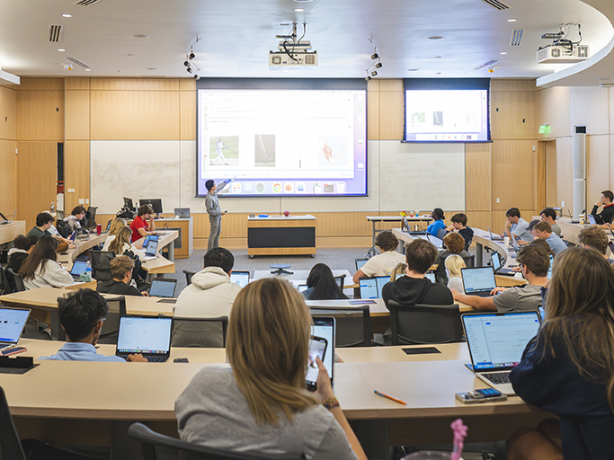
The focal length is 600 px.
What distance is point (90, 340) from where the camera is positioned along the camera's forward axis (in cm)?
287

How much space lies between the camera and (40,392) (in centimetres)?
229

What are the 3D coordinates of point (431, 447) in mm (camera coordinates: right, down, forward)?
(705, 1234, 3426)

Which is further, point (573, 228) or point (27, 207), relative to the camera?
point (27, 207)

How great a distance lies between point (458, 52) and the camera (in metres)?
11.0

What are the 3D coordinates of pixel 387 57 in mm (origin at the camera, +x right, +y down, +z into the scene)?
(1498, -3258, 11352)

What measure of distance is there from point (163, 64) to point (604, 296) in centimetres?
1103

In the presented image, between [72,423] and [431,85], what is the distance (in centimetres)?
1284

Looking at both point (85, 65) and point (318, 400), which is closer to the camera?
point (318, 400)

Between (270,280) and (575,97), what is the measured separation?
45.0 ft

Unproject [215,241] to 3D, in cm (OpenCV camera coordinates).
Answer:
(-180, 22, 1166)

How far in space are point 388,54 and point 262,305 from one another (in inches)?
404

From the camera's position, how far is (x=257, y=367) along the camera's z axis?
1.52 meters

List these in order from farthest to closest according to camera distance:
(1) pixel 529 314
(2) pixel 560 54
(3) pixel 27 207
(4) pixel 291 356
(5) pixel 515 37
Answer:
(3) pixel 27 207 → (5) pixel 515 37 → (2) pixel 560 54 → (1) pixel 529 314 → (4) pixel 291 356

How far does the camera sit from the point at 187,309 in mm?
3809

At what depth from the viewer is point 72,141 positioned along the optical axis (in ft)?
44.7

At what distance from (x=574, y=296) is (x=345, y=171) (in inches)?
479

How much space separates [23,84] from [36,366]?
13034 millimetres

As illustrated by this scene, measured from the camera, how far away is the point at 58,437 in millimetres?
2690

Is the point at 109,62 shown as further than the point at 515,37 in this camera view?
Yes

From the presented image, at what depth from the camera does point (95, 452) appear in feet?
8.19

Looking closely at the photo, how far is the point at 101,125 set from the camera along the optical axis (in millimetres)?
13636

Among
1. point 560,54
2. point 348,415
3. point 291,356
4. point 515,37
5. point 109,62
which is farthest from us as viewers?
point 109,62
